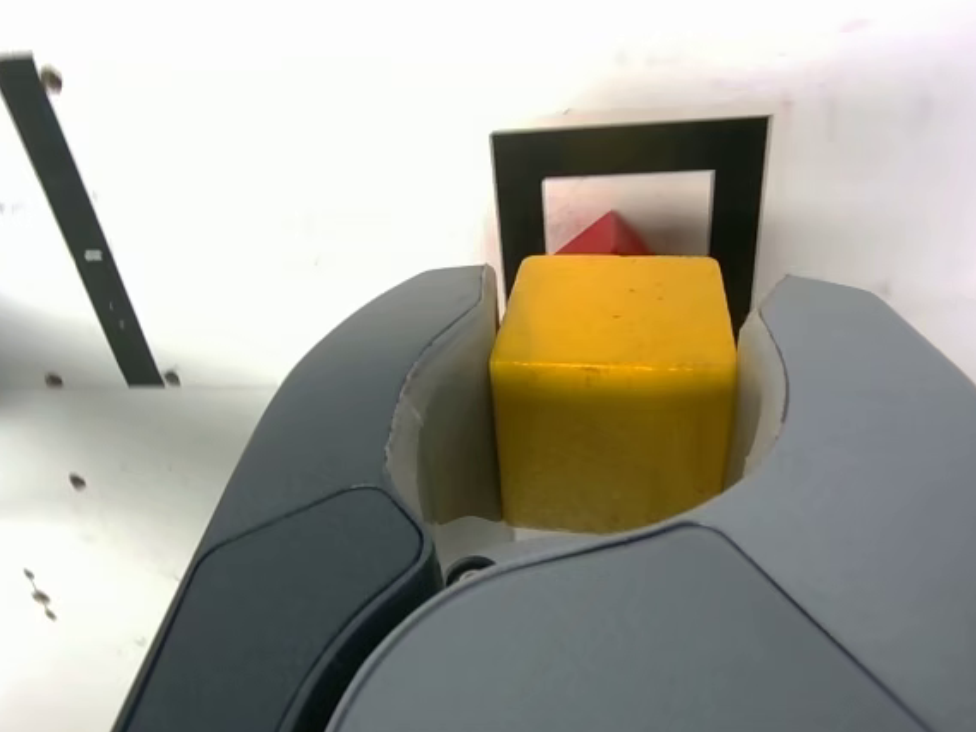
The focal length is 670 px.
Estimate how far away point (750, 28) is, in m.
0.216
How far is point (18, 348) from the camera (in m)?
0.320
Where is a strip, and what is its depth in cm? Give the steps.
Pixel: (76, 215)
Opposite edges: (8, 56), (146, 384)
Apparent span = sqrt((146 - 8)^2 + (384 - 56)^2) = 356 px
Physical span ≈ 14.7 cm
Distance from the camera = focal length * physical span / apparent span = 670 * 14.7 / 356 = 27.7 cm
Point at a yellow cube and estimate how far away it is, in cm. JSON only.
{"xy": [614, 390], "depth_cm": 10.2}
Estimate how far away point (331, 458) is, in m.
0.079
